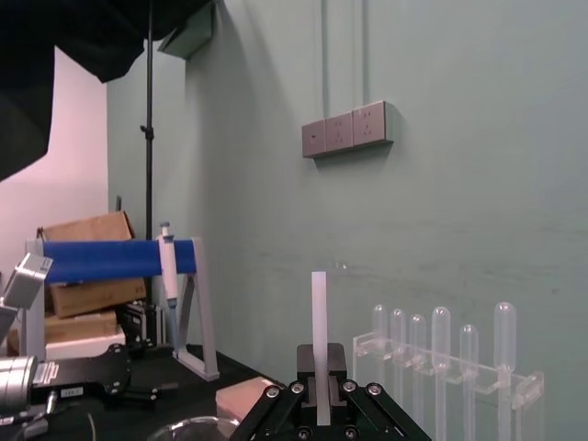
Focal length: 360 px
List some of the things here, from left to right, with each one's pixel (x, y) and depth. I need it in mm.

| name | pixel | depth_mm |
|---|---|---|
| cardboard box | [69, 300] | 1621 |
| cardboard box | [100, 324] | 1605 |
| black cloth | [105, 38] | 1139 |
| pipette | [165, 239] | 665 |
| electrical socket | [313, 133] | 931 |
| electrical socket | [338, 130] | 869 |
| electrical socket | [372, 123] | 796 |
| pipette | [379, 317] | 351 |
| clear test tube | [379, 324] | 351 |
| pipette | [398, 337] | 336 |
| pipette | [417, 336] | 316 |
| pipette | [441, 321] | 293 |
| clear test tube rack | [451, 398] | 669 |
| pipette | [469, 334] | 277 |
| pipette | [504, 312] | 267 |

